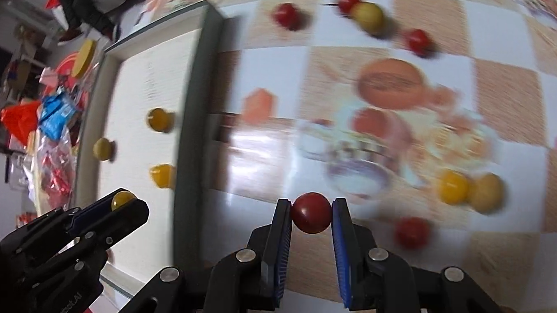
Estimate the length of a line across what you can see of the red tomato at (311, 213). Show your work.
True span ≈ 2.0 cm
Opposite edges: (302, 194), (321, 232)
Span in the image = √((321 − 302)² + (232 − 194)²) = 42 px
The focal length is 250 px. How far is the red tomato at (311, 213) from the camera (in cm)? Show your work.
Distance from the camera = focal length × true span ÷ span in the image = 250 × 2.0 ÷ 42 = 11.9 cm
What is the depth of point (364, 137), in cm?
16.8
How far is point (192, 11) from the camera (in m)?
0.216
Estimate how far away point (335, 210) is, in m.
0.110
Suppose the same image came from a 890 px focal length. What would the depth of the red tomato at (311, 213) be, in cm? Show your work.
Distance from the camera = focal length × true span ÷ span in the image = 890 × 2.0 ÷ 42 = 42.4 cm
